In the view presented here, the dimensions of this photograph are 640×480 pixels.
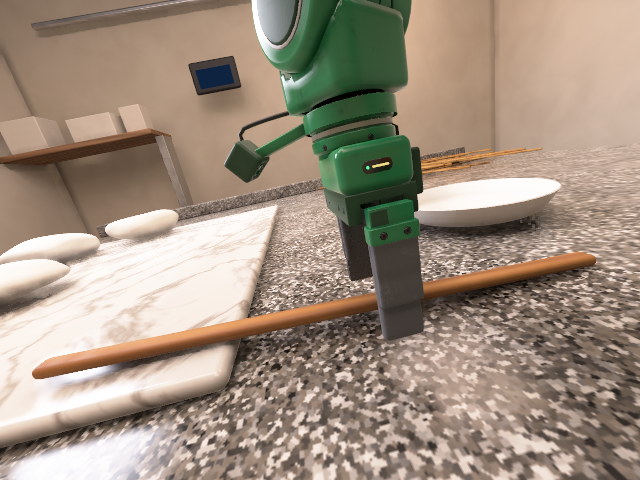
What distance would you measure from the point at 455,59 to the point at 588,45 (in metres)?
0.917

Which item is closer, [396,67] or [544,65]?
[396,67]

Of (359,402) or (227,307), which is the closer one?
(359,402)

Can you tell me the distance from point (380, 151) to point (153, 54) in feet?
8.982

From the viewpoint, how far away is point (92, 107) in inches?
81.73

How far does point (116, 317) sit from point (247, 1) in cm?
263.2

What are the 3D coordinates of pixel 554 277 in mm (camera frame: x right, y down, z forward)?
(239, 38, 258)

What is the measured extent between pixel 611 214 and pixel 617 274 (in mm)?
212

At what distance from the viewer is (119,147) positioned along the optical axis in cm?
199.4

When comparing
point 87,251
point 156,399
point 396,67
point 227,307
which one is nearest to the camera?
point 396,67

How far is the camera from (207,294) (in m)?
0.352

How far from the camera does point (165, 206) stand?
2338 mm

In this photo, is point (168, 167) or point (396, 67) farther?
point (168, 167)

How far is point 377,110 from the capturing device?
162mm

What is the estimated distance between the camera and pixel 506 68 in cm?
224.3

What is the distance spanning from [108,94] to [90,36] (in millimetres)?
404

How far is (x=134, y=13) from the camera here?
189.5cm

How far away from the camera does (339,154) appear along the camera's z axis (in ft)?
0.502

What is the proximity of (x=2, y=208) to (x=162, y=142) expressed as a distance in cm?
109.3

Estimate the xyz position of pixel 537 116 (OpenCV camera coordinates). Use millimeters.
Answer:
(1784, -1013, 2072)

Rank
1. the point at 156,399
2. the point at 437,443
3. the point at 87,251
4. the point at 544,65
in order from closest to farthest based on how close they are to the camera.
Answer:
the point at 437,443
the point at 156,399
the point at 87,251
the point at 544,65

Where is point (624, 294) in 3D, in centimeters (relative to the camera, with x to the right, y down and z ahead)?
(25.9, 4.6, 21.5)

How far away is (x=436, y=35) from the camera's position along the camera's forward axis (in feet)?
7.339
